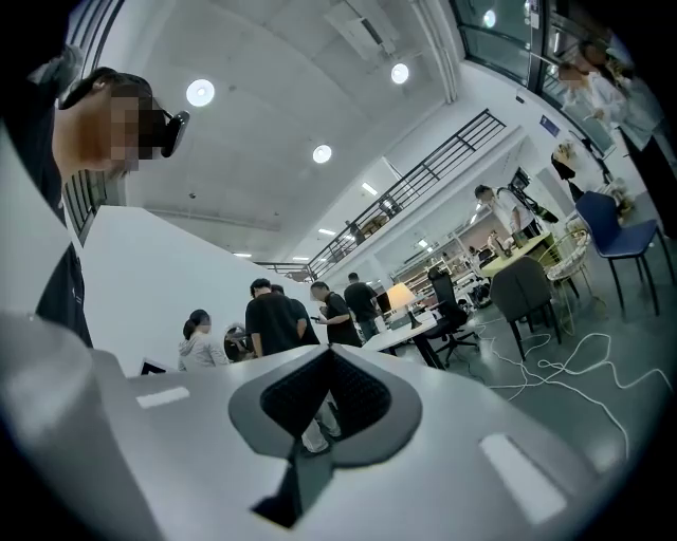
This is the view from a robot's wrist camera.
From this vantage point, how far off is pixel 270,171? Give it in m. Round it.
Answer:
4.4
From this vantage point, how far off is pixel 249,129? Give it in m. Round it.
Answer:
3.1
From this vantage point, how far off is pixel 415,219? Give it in m. Round it.
Answer:
3.6
From this vantage point, how far off is pixel 324,160? Give it in m. Round it.
Answer:
3.8
